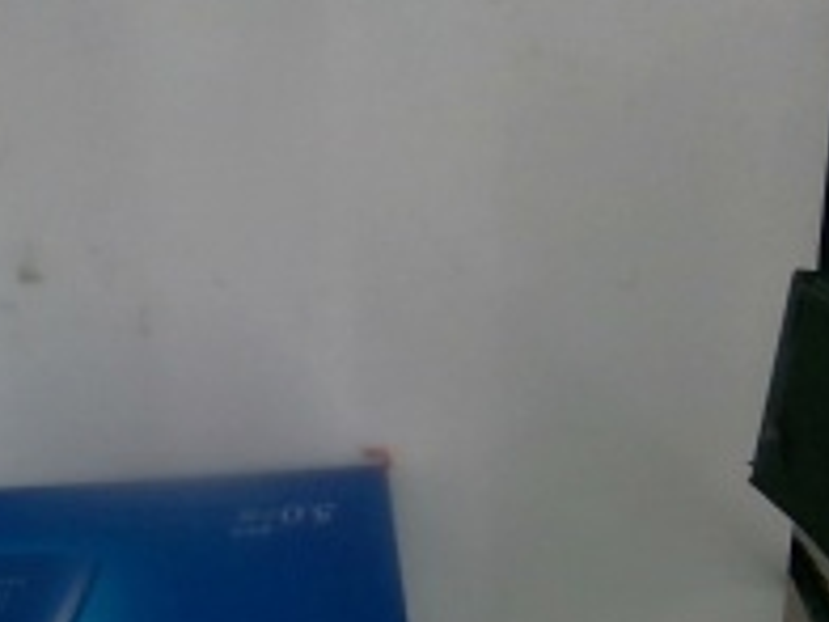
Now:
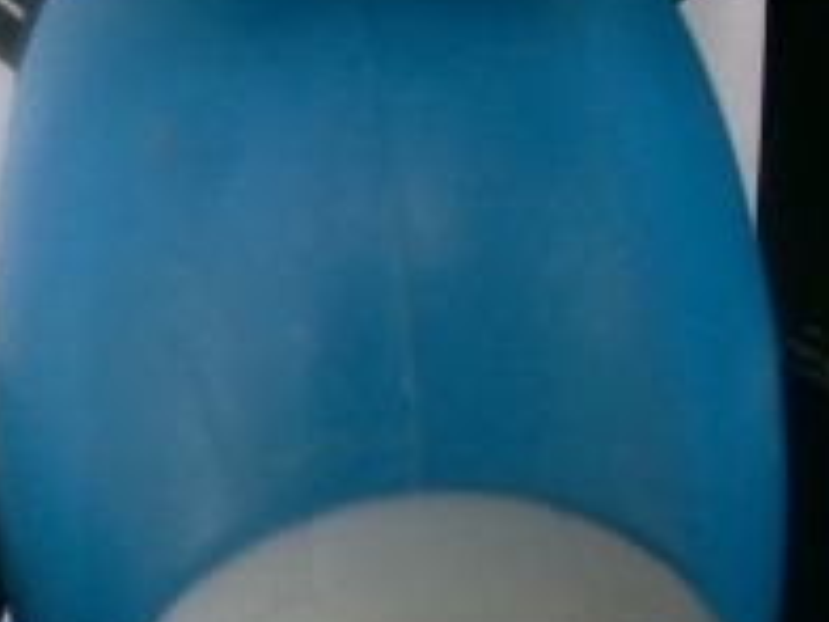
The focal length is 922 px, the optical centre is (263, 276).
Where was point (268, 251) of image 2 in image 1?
out of view
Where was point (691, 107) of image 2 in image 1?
moved
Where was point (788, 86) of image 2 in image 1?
out of view
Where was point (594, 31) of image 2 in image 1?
out of view
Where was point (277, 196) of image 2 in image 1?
out of view
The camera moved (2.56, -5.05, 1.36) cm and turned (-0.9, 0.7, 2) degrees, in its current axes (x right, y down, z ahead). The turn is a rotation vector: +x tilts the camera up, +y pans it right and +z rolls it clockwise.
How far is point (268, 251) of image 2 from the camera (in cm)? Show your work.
Same point in image 1: out of view, so can't triangulate
Depth: about 6.2 cm
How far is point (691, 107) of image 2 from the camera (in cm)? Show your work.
Same point in image 1: it moved, so can't triangulate
Depth: about 6.7 cm
